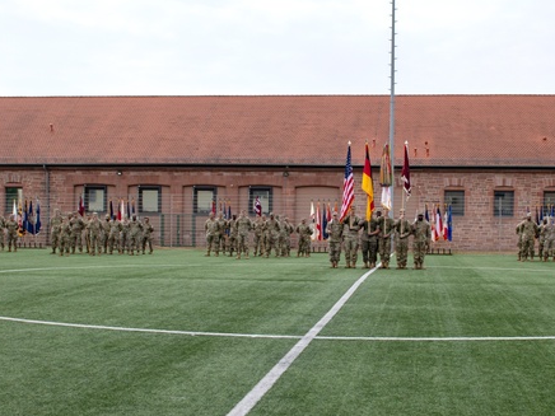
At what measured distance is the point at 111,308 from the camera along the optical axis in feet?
41.6

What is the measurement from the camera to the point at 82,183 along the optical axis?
43382mm

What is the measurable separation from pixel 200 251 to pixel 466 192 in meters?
12.4

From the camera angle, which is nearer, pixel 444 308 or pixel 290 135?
pixel 444 308

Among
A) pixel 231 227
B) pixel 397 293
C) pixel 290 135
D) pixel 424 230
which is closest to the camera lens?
pixel 397 293

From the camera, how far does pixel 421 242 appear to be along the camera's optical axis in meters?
23.6

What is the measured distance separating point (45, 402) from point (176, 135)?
3874cm

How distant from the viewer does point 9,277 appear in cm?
1839

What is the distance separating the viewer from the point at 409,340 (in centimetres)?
976

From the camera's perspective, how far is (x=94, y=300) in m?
13.7

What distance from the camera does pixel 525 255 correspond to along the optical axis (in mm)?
31183

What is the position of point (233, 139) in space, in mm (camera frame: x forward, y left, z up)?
(43892, 2093, 3301)

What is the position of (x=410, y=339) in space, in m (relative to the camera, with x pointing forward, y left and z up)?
(9.86, -1.45, -1.43)

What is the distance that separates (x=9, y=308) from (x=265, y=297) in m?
3.92

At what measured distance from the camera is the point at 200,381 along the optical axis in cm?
735

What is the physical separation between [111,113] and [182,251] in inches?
518

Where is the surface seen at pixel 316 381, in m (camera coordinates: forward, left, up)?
(7.35, -0.32, -1.40)

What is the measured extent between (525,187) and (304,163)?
1003 centimetres

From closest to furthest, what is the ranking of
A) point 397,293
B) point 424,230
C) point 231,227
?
point 397,293 → point 424,230 → point 231,227

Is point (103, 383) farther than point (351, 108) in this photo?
No

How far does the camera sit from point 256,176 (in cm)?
4230

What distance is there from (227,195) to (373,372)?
34.9m
